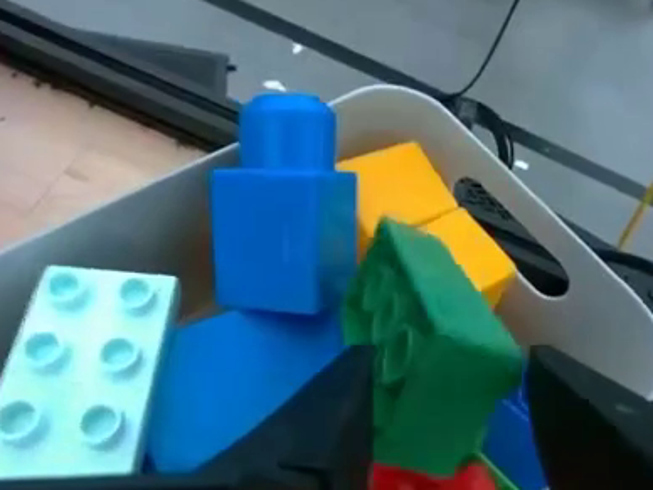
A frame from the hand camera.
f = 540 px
**Is the blue block located at (283, 201) more than 6cm wide?
Options: Yes | No**
No

**Pretend the robot grabs the blue block located at (283, 201) and brings it to the yellow block located at (488, 268). Does the gripper carry it left or right in the frame?
Options: left | right**
right

**Imagine sliding the green block located at (418, 310) to where the yellow block located at (488, 268) is: how far left/right, up/down and forward/back does it go, by the camera's axes?
Options: 2.6cm right, 0.9cm up, 7.5cm forward | 2.6cm left, 0.9cm up, 7.5cm forward**
2.6cm right, 0.9cm up, 7.5cm forward

